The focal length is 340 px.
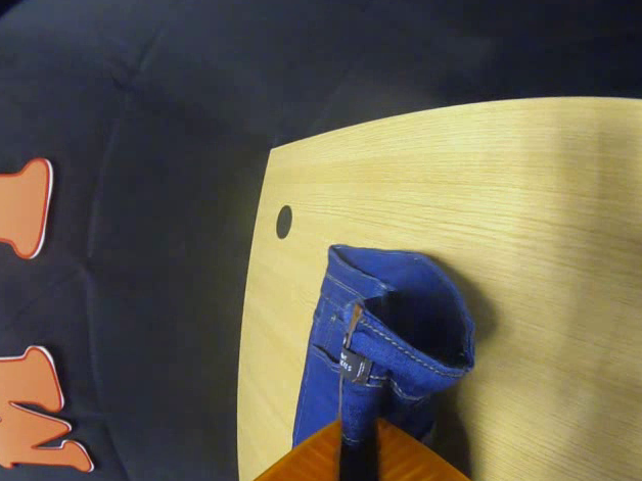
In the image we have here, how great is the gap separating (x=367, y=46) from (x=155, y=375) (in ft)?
2.747

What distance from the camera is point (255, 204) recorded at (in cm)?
65.3

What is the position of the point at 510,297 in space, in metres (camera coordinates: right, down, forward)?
(0.129, 0.041, 0.193)

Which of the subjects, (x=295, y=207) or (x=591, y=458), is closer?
(x=591, y=458)

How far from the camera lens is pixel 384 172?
33.0 cm

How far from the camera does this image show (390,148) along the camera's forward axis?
1.080 feet

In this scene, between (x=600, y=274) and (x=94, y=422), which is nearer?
(x=600, y=274)

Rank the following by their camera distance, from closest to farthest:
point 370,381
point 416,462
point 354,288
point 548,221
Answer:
point 416,462
point 370,381
point 548,221
point 354,288

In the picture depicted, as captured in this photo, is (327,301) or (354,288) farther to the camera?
(327,301)

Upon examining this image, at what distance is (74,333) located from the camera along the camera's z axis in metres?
0.448

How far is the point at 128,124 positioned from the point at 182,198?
194 millimetres

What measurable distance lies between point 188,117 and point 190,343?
49.6cm

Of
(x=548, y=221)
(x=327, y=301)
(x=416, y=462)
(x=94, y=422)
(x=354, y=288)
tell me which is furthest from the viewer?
(x=94, y=422)

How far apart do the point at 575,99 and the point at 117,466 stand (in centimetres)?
102.5

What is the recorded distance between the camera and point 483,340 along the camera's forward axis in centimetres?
20.4

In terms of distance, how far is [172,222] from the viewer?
1.822 ft

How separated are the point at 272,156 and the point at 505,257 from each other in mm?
529

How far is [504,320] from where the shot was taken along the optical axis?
0.193 meters

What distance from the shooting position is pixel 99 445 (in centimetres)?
46.0

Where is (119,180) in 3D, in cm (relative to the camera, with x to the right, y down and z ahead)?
(-34.8, -12.9, 48.2)

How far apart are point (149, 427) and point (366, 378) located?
2.292 ft

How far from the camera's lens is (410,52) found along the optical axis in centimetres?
53.0

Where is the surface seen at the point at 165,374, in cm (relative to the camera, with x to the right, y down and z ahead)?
(-32.9, 29.7, 56.8)
